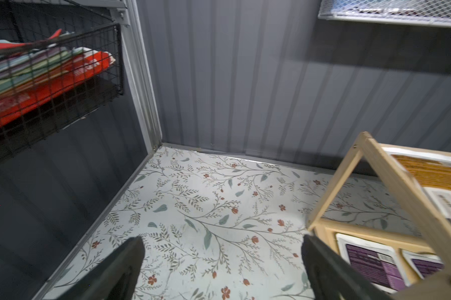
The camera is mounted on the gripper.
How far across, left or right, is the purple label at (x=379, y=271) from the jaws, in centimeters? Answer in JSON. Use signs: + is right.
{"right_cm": 26.9}
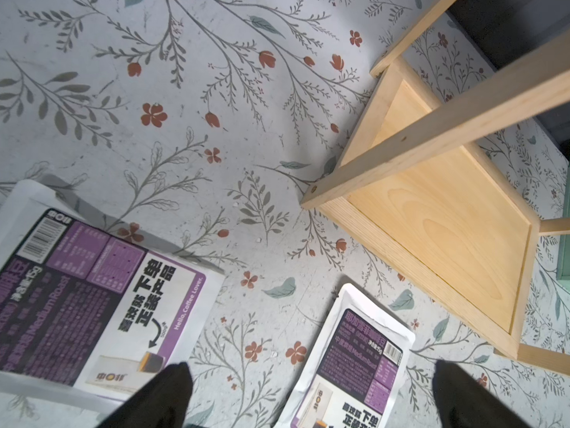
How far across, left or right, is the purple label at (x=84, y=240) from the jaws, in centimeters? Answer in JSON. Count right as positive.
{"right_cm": -12.6}
